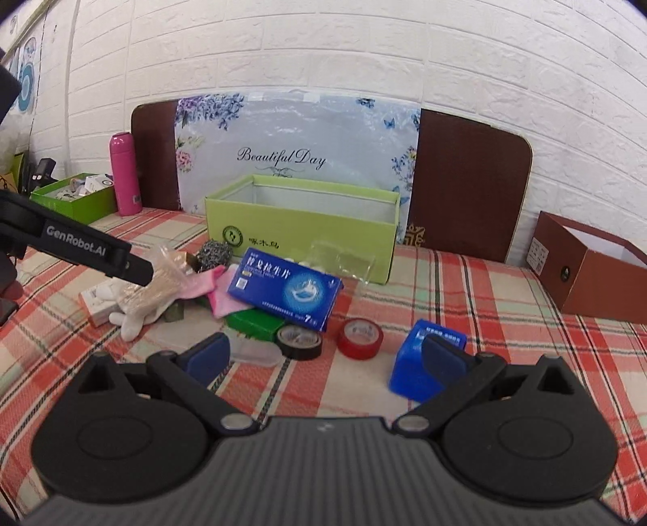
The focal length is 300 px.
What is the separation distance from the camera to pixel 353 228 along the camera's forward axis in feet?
1.230

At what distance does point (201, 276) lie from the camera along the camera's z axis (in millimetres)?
323

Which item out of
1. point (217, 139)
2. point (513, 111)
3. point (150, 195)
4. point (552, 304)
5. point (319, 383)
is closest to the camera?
point (319, 383)

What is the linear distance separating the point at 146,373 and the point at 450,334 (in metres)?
0.246

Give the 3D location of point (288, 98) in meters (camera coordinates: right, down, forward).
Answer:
(-0.062, -0.288, 0.474)

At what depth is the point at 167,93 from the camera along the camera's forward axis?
0.532 metres

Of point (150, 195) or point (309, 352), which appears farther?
point (150, 195)

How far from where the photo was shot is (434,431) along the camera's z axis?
5.4 centimetres

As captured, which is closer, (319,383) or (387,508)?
(387,508)

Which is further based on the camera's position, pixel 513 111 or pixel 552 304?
pixel 513 111

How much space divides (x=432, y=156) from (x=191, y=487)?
519mm

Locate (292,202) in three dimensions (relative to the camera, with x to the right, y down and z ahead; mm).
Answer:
(-59, -109, 547)

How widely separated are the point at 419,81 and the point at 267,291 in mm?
424

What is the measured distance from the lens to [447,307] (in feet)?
1.218

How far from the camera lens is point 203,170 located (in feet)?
1.865

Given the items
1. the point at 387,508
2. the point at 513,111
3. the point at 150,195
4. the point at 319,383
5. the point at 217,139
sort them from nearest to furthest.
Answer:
the point at 387,508, the point at 319,383, the point at 513,111, the point at 217,139, the point at 150,195

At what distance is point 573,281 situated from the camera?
32.9 centimetres

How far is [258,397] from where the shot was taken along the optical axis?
238 millimetres

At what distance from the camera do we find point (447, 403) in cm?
6.2

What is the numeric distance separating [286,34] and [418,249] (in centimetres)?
47.1

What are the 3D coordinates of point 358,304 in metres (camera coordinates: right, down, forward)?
(0.043, 0.054, 0.368)

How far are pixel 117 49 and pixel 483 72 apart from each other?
2.808 ft

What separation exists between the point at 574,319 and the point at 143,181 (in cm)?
92.2
